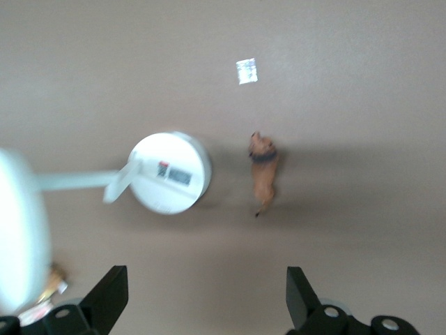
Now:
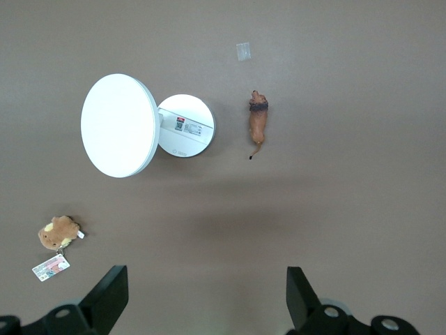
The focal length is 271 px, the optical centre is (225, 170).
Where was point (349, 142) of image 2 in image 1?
[403, 200]
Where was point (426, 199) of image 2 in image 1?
out of view
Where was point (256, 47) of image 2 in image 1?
[264, 65]
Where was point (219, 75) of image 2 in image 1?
[214, 104]
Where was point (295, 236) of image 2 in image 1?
hidden
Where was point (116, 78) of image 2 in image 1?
out of view
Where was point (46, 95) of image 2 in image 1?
[19, 129]
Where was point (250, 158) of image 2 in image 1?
[256, 215]
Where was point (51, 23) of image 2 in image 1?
[18, 45]
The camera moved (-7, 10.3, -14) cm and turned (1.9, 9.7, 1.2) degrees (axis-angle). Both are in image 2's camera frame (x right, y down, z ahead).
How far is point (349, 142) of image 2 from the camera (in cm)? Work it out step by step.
In image 1: (403, 200)
Lens distortion: small
With the camera's turn undone = (403, 200) rotated by (-1.9, -9.7, -1.2) degrees = (345, 203)
Shift in y = 203 - 142 = 61 px
Pixels from centre = 203 - 170 = 33 px
Depth = (focal length · move down - pixels from centre · move ahead) / shift = (271 · 10.3 - 33 · (-14)) / 61 = (2791.3 - (-462)) / 61 = 3253.3 / 61 = 53.3 cm
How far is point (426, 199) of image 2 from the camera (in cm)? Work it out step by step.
In image 1: out of view, so can't triangulate
Depth by eye ≈ 54.2 cm
